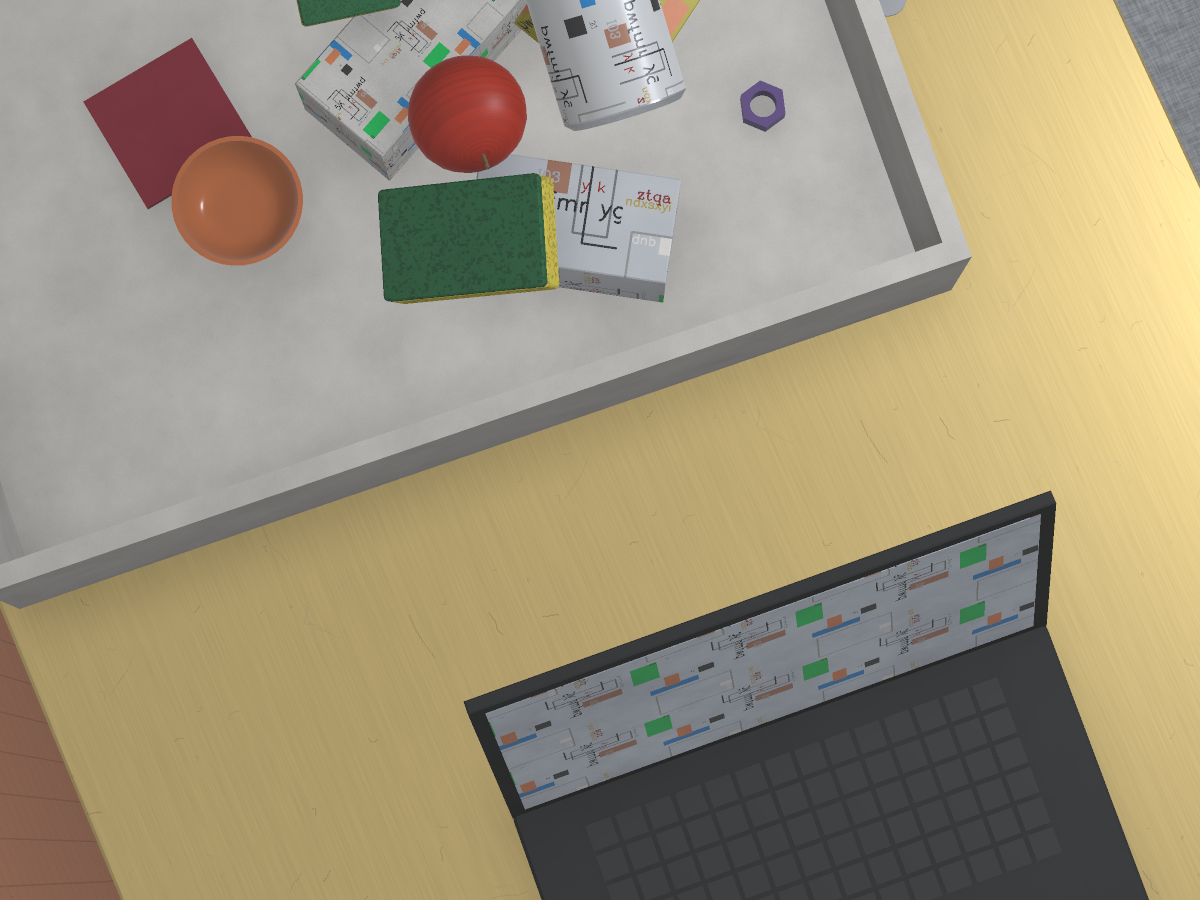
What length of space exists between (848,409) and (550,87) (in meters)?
0.270

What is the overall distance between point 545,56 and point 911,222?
255 mm

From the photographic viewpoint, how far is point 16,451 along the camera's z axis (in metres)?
2.124

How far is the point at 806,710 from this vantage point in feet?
6.871

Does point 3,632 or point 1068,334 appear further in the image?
point 3,632

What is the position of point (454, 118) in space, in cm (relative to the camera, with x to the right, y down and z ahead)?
(-8.4, -19.1, 201.0)

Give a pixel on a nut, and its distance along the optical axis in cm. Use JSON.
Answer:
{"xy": [762, 91], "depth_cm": 213.8}

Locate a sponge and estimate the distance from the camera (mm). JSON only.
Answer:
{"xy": [468, 239], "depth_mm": 2036}

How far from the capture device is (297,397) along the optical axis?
2.128 metres

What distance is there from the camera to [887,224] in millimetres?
2140

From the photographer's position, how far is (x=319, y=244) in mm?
2139

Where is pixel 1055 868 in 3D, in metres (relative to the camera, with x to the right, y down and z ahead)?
(0.272, 0.250, 2.086)

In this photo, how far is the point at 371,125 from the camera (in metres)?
2.072

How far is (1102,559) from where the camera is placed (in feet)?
6.953

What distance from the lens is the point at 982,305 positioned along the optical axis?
213.7 centimetres

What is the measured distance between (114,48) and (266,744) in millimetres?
439

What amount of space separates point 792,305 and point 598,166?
0.634 ft

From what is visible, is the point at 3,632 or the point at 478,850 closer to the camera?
the point at 478,850
